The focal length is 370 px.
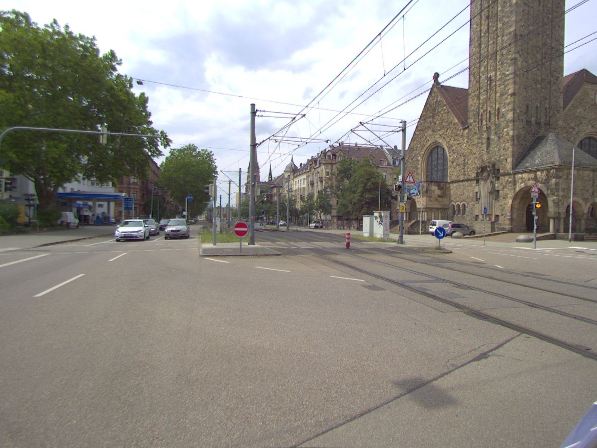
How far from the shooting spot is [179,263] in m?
12.5

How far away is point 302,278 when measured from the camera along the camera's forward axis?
922 centimetres

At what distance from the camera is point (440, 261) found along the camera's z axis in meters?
13.3

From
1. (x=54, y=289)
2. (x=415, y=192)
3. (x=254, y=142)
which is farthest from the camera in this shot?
(x=415, y=192)

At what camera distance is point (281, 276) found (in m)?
9.66

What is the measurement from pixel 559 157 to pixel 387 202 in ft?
144

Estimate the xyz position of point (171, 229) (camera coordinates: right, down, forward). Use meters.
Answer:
(-8.97, 0.40, 26.61)

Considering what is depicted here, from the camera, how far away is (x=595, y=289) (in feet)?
26.3

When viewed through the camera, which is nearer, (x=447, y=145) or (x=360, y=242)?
(x=360, y=242)

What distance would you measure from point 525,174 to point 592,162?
5.69 metres

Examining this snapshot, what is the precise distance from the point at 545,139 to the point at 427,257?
33207 mm

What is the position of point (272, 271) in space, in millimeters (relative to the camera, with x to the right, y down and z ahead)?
(-737, 1289, 10498)

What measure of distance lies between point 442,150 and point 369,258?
43.2 m

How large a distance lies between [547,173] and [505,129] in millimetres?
7325

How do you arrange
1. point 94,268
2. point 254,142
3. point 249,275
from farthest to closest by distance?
point 254,142 → point 94,268 → point 249,275

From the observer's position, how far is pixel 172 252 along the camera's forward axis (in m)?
15.7

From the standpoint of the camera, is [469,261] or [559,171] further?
[559,171]

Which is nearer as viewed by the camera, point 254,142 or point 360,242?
point 254,142

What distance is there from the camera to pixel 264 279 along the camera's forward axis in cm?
907

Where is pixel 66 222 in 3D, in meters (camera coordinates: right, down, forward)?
(-26.78, -0.21, 43.67)

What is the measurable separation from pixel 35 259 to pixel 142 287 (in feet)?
27.5

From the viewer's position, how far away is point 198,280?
9.19 m

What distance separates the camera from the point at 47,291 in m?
8.11
